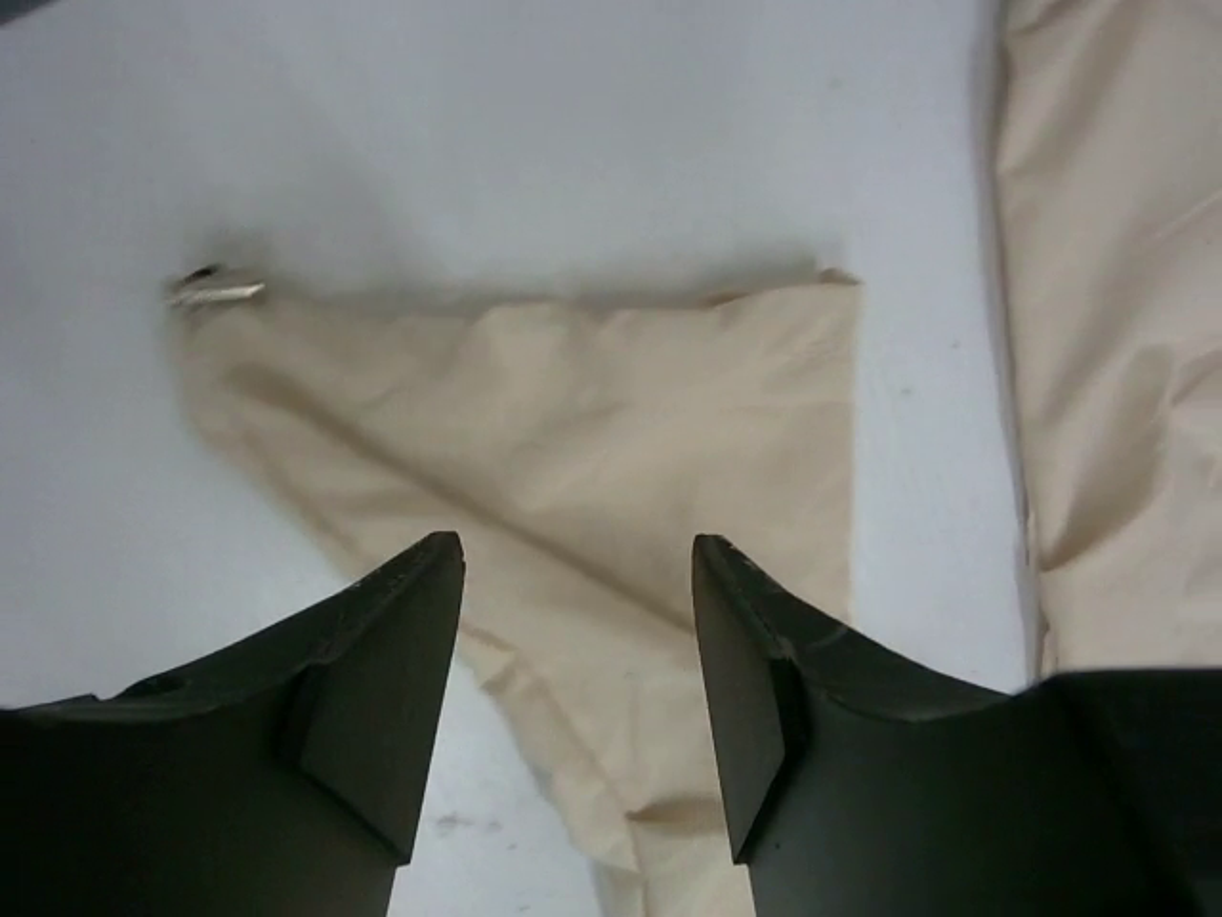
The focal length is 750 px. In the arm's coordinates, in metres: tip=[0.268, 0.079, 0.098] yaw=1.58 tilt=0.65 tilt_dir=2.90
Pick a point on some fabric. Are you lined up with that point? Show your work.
Fabric: at (579, 440)
Where the gripper would land if lowered vertically: (543, 446)
Gap right in the image ≈ 0.011 m
Gap up in the image ≈ 0.001 m
Image right, in the arm's axes = (cos(yaw), sin(yaw)) = (cos(1.58), sin(1.58)) = (-0.009, 1.000)
Image up, in the arm's axes = (-sin(yaw), cos(yaw)) = (-1.000, -0.009)
Move = gap right * image right + gap up * image up = 0.011 * (-0.009, 1.000) + 0.001 * (-1.000, -0.009) = (-0.001, 0.011) m
New position = tip + move = (0.268, 0.079) + (-0.001, 0.011) = (0.267, 0.090) m
Distance to move = sqrt((-0.001)^2 + 0.011^2) = 0.011 m
Lined up (within 0.02 m)? 0.011 < 0.02, so yes
